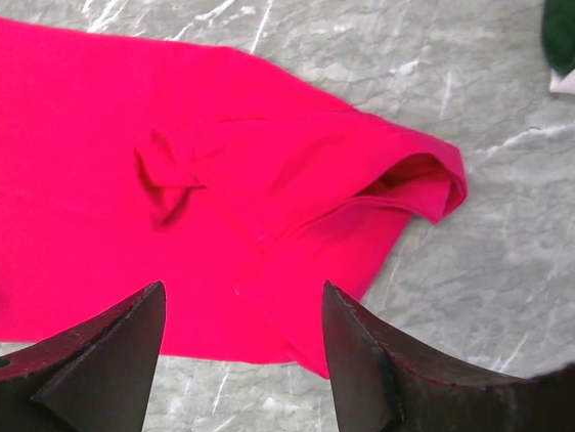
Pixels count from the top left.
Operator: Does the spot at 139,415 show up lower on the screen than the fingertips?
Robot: Yep.
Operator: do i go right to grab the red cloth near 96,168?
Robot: Nope.
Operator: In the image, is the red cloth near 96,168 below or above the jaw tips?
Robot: Above.
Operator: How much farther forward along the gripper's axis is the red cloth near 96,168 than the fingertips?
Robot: 5.1 inches.
